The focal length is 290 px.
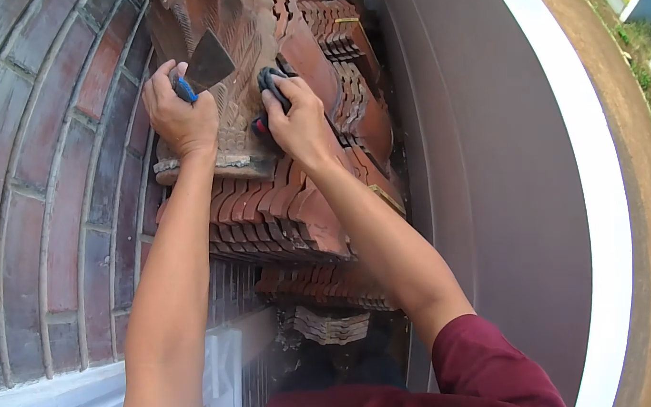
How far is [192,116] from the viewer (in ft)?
0.96

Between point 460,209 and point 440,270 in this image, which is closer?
point 440,270

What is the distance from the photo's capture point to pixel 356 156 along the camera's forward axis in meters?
0.80

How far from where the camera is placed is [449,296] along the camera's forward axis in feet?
1.00

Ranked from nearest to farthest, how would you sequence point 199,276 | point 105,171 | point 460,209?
point 199,276 → point 105,171 → point 460,209

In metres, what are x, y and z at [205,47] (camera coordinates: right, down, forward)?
(-0.107, -0.149, 0.231)

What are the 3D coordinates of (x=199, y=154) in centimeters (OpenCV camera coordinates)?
(-14.1, -5.7, 30.7)

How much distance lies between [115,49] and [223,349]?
0.66 meters

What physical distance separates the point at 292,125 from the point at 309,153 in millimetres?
41

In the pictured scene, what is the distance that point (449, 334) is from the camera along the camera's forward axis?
0.26 metres

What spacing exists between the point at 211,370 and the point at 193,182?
49.5 cm

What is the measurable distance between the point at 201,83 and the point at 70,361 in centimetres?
36.4

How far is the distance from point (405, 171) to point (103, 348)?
1.29 m

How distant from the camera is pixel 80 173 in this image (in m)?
0.27

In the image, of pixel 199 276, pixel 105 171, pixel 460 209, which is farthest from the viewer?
pixel 460 209

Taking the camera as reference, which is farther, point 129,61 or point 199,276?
point 129,61

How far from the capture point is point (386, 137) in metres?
1.10

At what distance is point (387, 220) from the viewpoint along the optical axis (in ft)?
1.14

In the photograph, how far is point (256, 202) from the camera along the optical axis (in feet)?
1.51

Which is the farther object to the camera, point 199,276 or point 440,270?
point 440,270

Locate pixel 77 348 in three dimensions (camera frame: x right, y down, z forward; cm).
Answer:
(-29.8, 17.9, 22.9)

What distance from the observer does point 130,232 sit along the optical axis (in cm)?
37.7

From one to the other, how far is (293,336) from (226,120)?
117.3 centimetres
